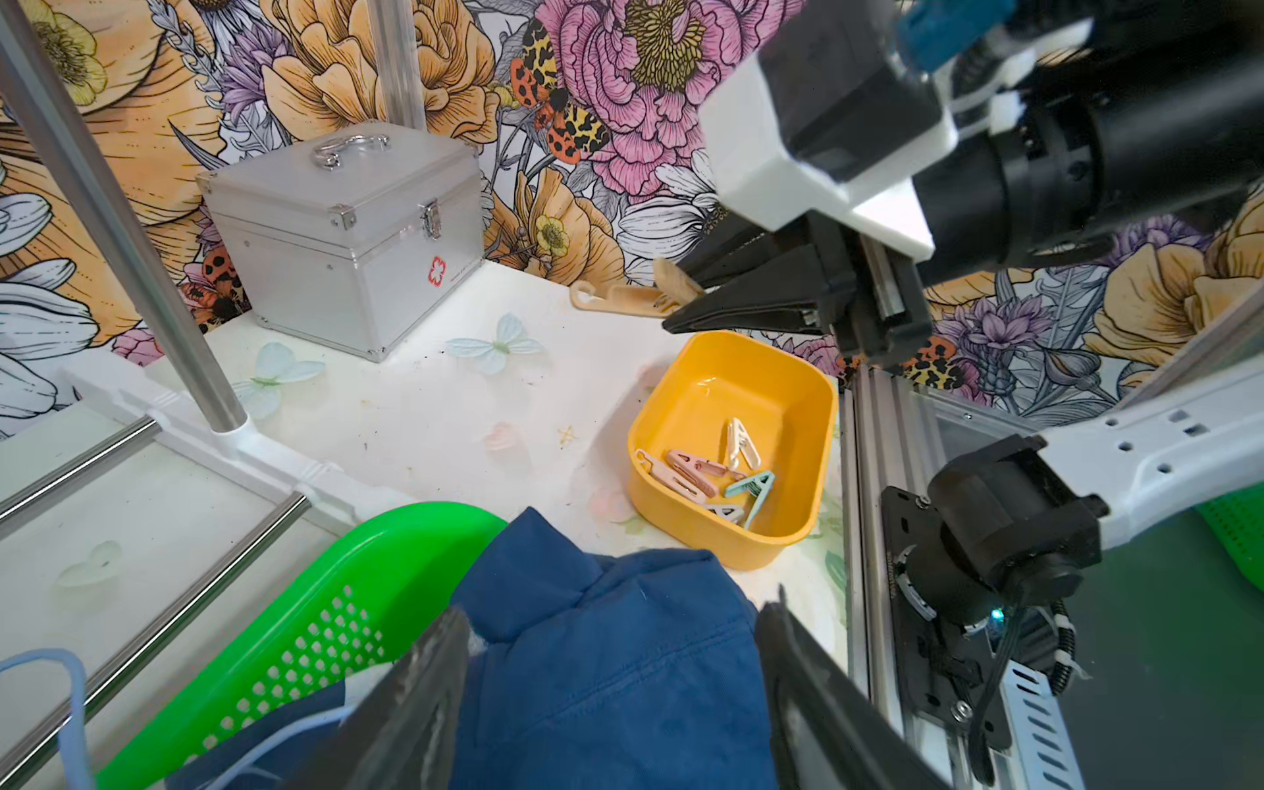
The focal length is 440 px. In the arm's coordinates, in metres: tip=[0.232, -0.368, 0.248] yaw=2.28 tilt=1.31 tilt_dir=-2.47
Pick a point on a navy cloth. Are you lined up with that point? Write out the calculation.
Navy cloth: at (602, 671)
Where the gripper would land if lowered vertically: (579, 753)
Gap right in the image ≈ 0.008 m
Gap up in the image ≈ 0.026 m
Image right, in the arm's axes = (cos(yaw), sin(yaw)) = (cos(2.28), sin(2.28)) = (-0.651, 0.759)
Image up, in the arm's axes = (-sin(yaw), cos(yaw)) = (-0.759, -0.651)
Move = gap right × image right + gap up × image up = 0.008 × (-0.651, 0.759) + 0.026 × (-0.759, -0.651) = (-0.025, -0.011) m
Goal = tip + move = (0.232, -0.368) + (-0.025, -0.011) = (0.207, -0.379) m
Length of the move = √((-0.025)² + (-0.011)²) = 0.027 m
Lined up (within 0.02 m)? 0.027 ≥ 0.02, so no
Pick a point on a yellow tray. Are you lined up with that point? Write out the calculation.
Yellow tray: at (687, 533)
Where the gripper would land if lowered vertically: (579, 753)
Gap right in the image ≈ 0.090 m
Gap up in the image ≈ 0.164 m
Image right, in the arm's axes = (cos(yaw), sin(yaw)) = (cos(2.28), sin(2.28)) = (-0.651, 0.759)
Image up, in the arm's axes = (-sin(yaw), cos(yaw)) = (-0.759, -0.651)
Move = gap right × image right + gap up × image up = 0.090 × (-0.651, 0.759) + 0.164 × (-0.759, -0.651) = (-0.183, -0.038) m
Goal = tip + move = (0.232, -0.368) + (-0.183, -0.038) = (0.049, -0.406) m
Length of the move = √((-0.183)² + (-0.038)²) = 0.187 m
Lined up (within 0.02 m)? 0.187 ≥ 0.02, so no
